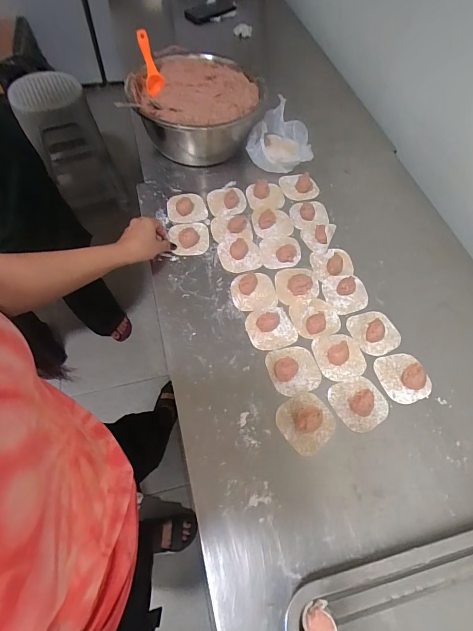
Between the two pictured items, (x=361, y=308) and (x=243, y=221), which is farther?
(x=243, y=221)

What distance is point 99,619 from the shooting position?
1.091ft

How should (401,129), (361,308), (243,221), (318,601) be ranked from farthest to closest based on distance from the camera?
(401,129) > (243,221) > (361,308) > (318,601)

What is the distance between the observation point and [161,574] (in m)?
1.09

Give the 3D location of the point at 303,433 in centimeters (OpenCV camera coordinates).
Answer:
(9.6, 16.8, 50.9)

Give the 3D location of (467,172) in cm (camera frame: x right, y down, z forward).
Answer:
(68.1, -42.1, 105.4)

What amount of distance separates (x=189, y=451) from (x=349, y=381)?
0.859 feet

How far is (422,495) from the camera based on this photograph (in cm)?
47.7

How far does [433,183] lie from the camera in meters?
1.12

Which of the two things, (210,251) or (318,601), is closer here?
(318,601)

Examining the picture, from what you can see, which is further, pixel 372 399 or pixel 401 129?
pixel 401 129

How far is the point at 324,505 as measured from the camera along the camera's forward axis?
18.40 inches

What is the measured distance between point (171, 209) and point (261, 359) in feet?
1.18

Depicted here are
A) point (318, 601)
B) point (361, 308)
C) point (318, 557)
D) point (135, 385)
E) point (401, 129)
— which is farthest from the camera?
point (135, 385)

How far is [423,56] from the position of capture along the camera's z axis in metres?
0.77

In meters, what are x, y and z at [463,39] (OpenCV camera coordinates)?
(0.472, -0.572, 0.741)

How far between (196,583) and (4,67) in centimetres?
230.6

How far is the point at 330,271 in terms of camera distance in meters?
0.65

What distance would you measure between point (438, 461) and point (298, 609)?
0.891 ft

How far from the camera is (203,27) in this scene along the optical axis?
1.18 m

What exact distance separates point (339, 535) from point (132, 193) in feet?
5.29

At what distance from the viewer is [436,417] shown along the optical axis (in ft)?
1.75

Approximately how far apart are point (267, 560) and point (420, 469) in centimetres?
24.1
